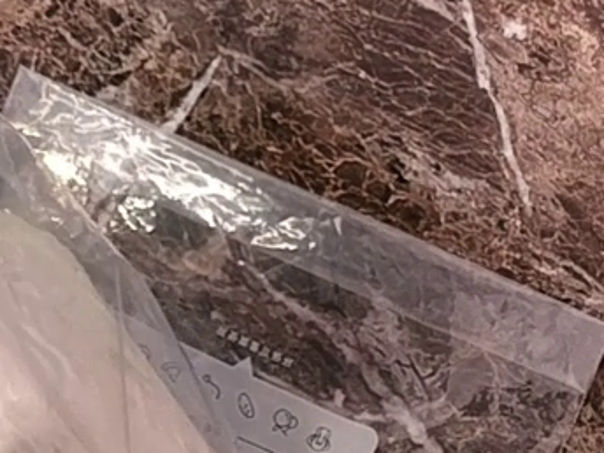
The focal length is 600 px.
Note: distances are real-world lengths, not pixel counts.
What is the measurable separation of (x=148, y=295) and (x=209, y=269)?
0.063 feet

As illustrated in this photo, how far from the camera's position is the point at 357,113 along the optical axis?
180 mm

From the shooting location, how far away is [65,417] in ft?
0.33

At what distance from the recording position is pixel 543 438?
0.544 ft

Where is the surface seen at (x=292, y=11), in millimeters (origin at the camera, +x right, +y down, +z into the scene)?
(-3, -69, 184)

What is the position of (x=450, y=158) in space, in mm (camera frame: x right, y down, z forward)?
(45, -20, 179)

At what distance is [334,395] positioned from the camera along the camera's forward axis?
0.17 m

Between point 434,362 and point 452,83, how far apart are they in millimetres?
86

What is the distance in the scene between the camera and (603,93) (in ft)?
0.61

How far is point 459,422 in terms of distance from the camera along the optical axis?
165 mm

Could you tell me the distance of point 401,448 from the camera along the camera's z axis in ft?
0.54

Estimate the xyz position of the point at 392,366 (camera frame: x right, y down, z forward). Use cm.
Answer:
(2.6, 4.0, 16.7)

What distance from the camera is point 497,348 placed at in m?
0.17

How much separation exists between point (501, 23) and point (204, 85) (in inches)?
3.99

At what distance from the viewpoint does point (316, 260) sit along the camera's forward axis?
0.562 ft

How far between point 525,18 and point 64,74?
0.511 ft

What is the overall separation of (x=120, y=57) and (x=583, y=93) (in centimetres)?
15.4

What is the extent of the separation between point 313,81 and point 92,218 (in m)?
0.08
